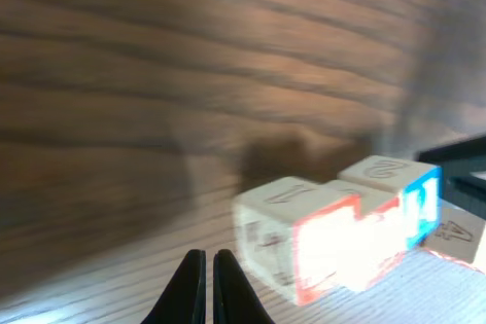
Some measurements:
<question>If the camera faces along -z, as in OpenGL, which would have the larger z coordinate, the plain pale cube at column 466, row 240 or the block at column 294, row 215? Return JSON.</question>
<answer>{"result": "the block"}</answer>
<question>Suppose a fan blew on the plain pale cube at column 466, row 240 from the side that faces the centre of the picture. Which way would it get pushed, right or left? Return JSON.</question>
<answer>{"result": "right"}</answer>
<question>For someone facing the lens head-on, which arm, right or left, would have to reach across their body to touch the plain pale cube at column 466, row 240? Return JSON.</question>
<answer>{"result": "right"}</answer>
